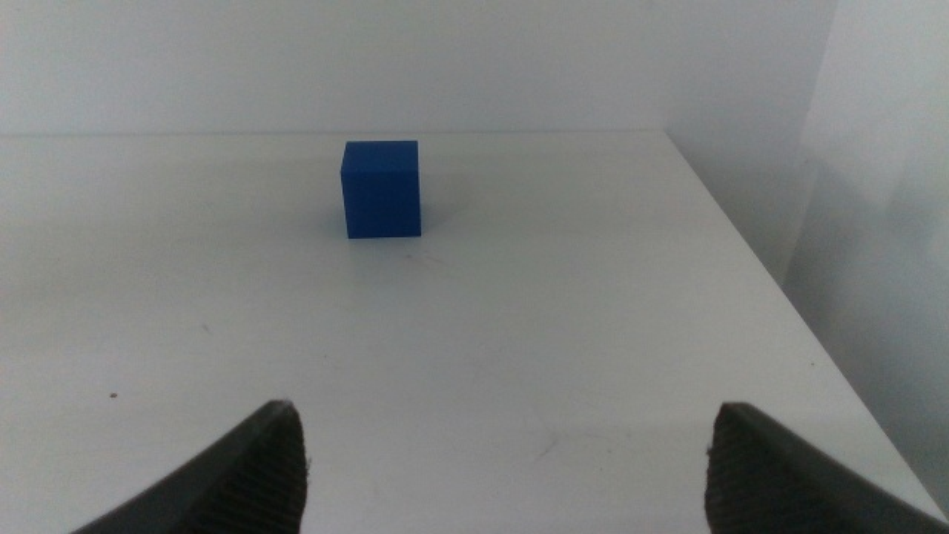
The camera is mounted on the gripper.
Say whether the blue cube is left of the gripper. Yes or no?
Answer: yes
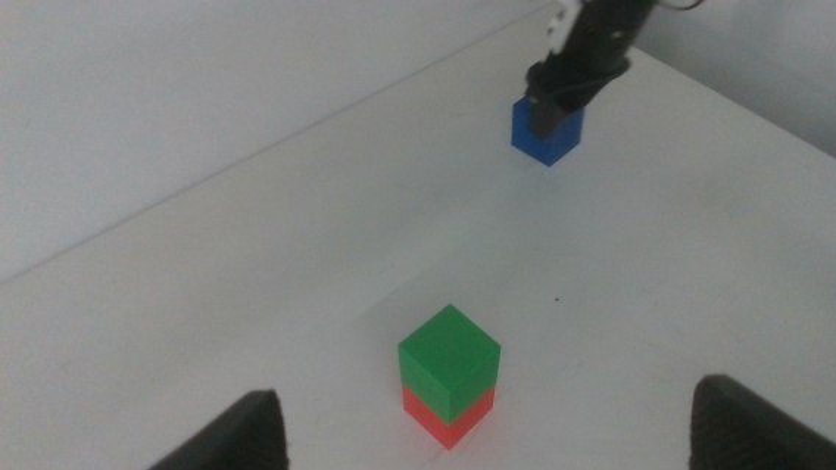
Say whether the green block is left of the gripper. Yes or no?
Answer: yes
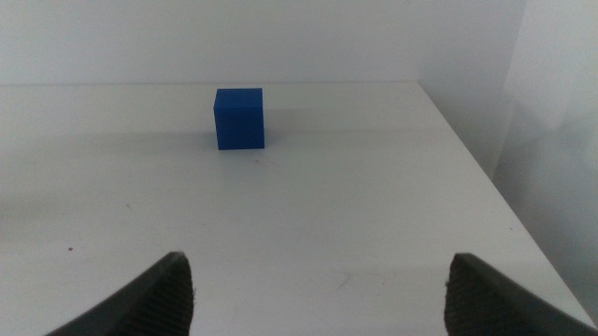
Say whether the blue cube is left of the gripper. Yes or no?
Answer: yes
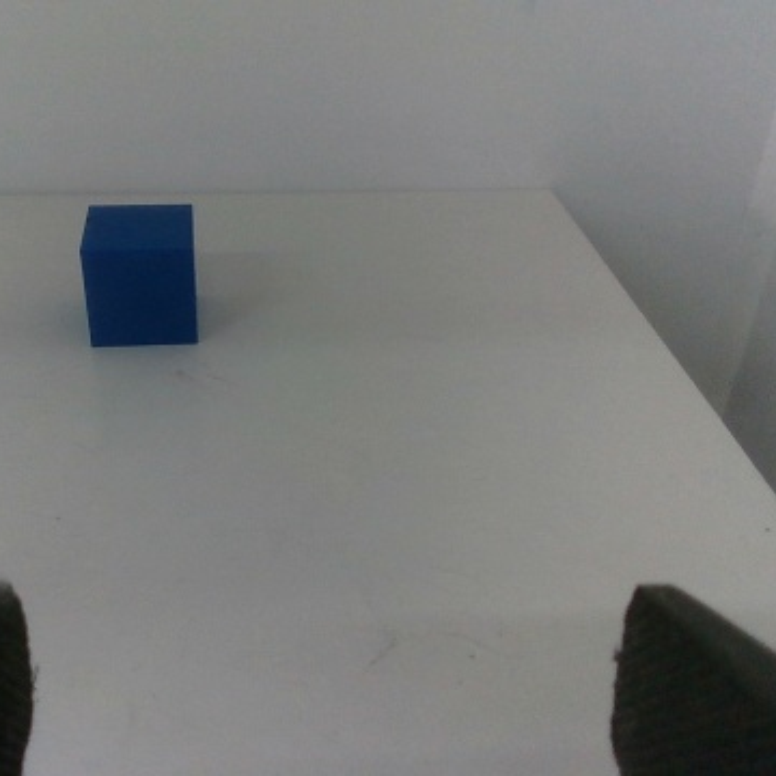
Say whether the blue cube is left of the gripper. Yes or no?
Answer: yes
